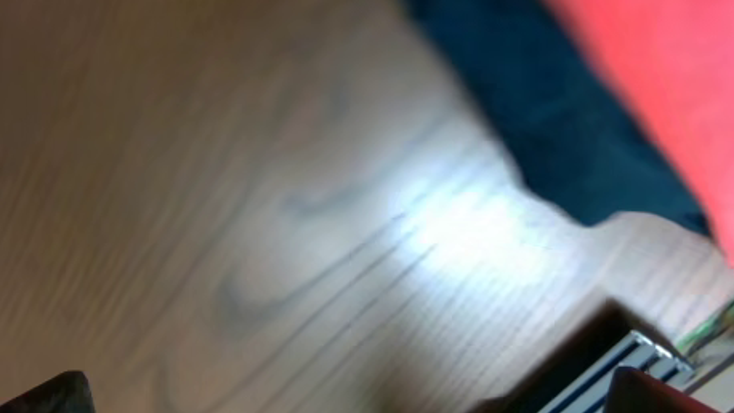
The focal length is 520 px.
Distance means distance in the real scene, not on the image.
Could you work out the distance between point x=728, y=400 and point x=688, y=8? -> 32.1 cm.
Distance of point x=84, y=391 from the lens? -> 9.2 cm.
Could you estimate how far point x=497, y=218 is from the camera? -> 27.9 cm.
